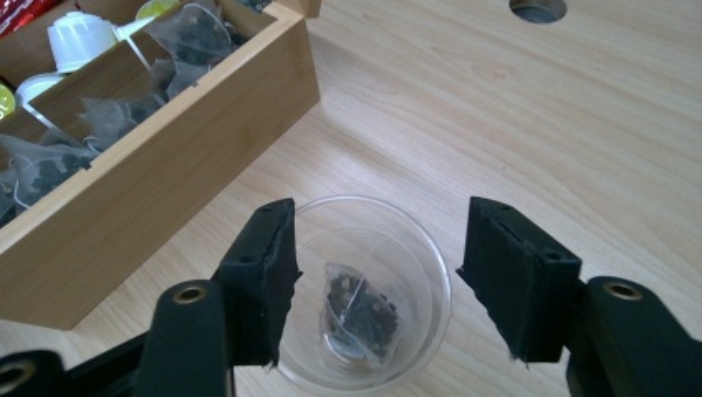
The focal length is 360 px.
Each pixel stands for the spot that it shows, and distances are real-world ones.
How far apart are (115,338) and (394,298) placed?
0.167 m

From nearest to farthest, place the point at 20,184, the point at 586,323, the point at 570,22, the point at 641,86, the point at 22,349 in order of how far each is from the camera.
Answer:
the point at 586,323 → the point at 20,184 → the point at 22,349 → the point at 641,86 → the point at 570,22

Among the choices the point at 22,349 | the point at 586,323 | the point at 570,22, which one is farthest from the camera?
the point at 570,22

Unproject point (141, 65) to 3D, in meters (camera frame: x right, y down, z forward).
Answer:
(-0.139, -0.088, 0.237)

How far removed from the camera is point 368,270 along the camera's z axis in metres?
0.219

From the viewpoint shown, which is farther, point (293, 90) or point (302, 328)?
point (293, 90)

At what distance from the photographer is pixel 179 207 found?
23.1 cm

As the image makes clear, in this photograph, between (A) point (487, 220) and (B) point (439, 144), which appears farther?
(B) point (439, 144)

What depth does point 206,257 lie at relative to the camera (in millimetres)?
231

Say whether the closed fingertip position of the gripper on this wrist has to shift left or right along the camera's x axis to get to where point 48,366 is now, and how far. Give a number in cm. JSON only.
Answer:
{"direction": "left", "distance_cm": 5.5}

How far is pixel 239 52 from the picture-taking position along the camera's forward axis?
21.1 cm

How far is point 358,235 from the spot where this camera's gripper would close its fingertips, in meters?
0.120

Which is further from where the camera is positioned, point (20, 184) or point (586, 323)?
point (20, 184)

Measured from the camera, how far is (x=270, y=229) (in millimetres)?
85

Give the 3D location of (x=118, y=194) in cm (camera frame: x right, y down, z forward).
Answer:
(-12.3, -0.2, 18.9)

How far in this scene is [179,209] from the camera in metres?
0.232

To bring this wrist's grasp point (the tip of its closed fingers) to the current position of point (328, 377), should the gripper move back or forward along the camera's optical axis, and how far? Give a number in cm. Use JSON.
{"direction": "forward", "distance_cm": 7.7}

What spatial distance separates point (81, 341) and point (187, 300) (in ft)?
0.676

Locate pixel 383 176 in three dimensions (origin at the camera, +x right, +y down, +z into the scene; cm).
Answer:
(2.3, -1.5, 25.1)

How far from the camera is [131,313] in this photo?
21.7cm

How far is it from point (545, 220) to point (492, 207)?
6.35 inches

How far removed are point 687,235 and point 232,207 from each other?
28.8cm

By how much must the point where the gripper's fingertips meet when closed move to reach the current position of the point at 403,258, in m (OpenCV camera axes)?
(0.024, 0.031, 0.110)

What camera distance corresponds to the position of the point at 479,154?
0.835ft

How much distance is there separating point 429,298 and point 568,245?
9.3 cm

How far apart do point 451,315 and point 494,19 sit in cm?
26.5

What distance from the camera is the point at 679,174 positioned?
237 millimetres
